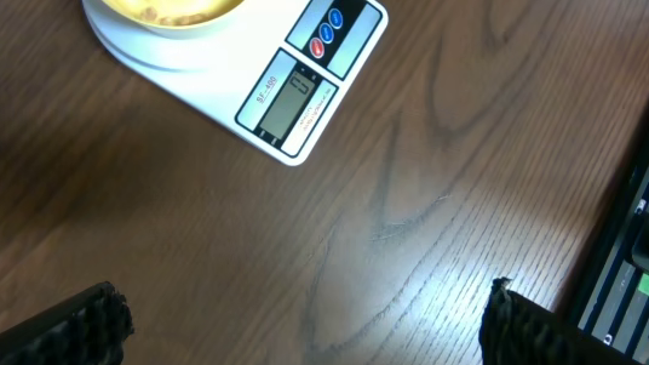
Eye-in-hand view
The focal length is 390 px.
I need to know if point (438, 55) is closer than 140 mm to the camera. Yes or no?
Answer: No.
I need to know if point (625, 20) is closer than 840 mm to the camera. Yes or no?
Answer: Yes.
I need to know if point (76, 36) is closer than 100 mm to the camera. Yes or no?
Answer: No.
